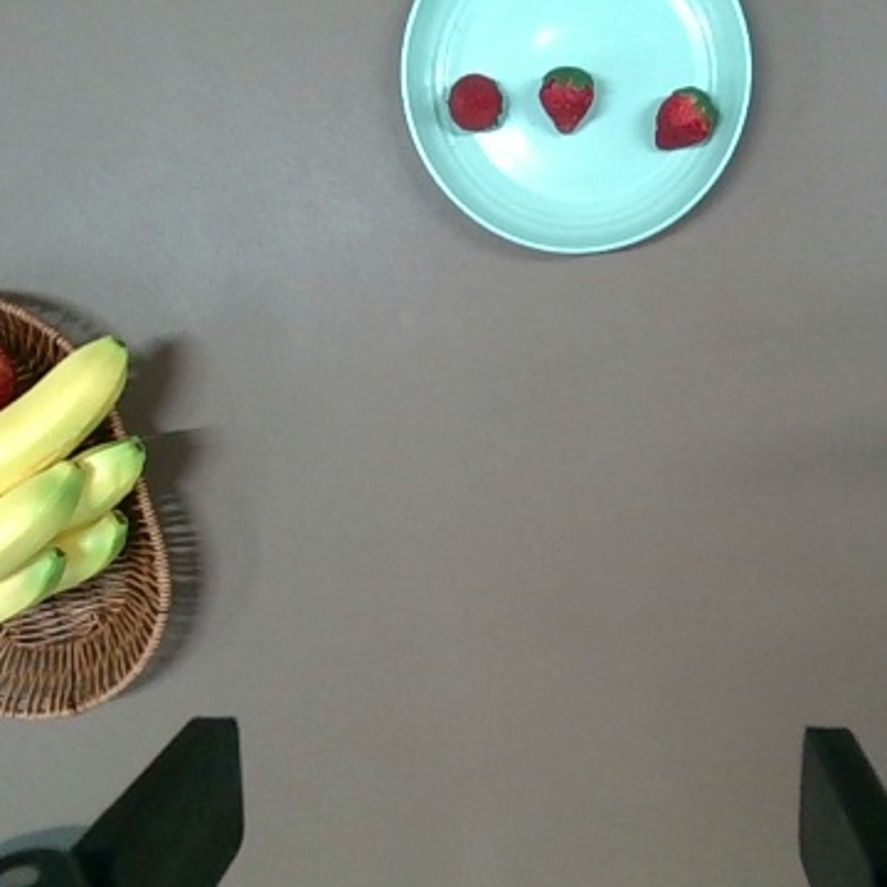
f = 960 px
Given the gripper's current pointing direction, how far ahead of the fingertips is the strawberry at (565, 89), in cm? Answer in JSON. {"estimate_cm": 39}
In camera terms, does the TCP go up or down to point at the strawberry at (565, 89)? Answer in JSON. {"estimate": "up"}
